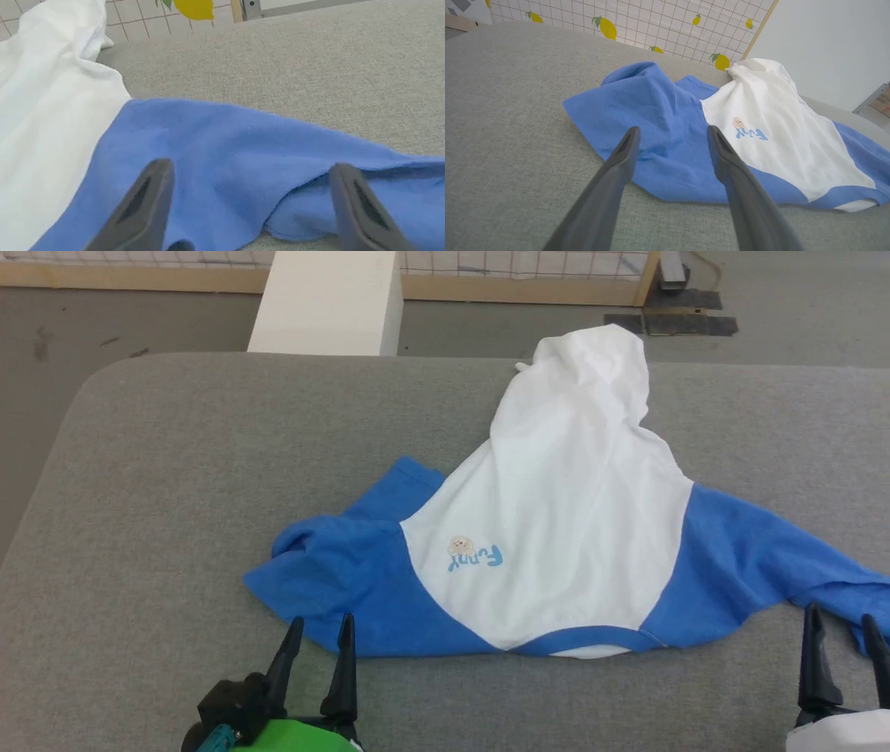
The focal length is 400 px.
- What's the camera's distance to point column 313, row 23?
- approximately 0.360m
- Which is closer to where the photo was taken from, point column 206, row 38 or point column 422, row 130?
- point column 422, row 130
- how far behind point column 67, row 184, depth-wise, is point column 59, row 27?
- approximately 0.121m
- Can you tell me whether point column 35, row 143 or point column 47, row 49 is closer to the camera?
- point column 35, row 143
- what is distance between point column 313, row 23 and point column 67, row 184
- approximately 0.252m
